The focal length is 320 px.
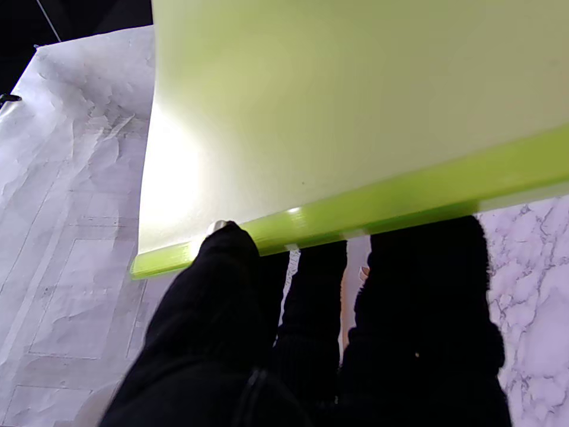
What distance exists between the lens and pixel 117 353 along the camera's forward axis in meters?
0.534

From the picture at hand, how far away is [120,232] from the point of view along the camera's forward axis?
650 millimetres

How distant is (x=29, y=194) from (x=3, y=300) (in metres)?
0.237

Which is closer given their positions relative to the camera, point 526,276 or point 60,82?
point 526,276

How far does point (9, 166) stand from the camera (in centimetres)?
75.7

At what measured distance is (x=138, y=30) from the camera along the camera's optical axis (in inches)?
36.63

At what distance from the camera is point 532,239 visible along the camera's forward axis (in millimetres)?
339

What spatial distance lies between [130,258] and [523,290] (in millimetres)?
622

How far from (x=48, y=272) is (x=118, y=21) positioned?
3.376 metres

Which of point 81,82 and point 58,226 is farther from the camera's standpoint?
point 81,82

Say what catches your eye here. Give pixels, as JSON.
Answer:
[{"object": "bright green slide bar", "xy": [392, 205]}]

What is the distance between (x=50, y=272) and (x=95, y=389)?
24.3cm

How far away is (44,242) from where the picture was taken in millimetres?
644

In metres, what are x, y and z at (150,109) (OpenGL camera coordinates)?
(-0.340, 0.262, -0.836)

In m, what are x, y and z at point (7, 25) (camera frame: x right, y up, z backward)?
(-2.251, 1.522, -2.687)

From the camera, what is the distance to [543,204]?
325mm

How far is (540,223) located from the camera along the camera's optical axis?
328mm

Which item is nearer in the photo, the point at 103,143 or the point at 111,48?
the point at 103,143
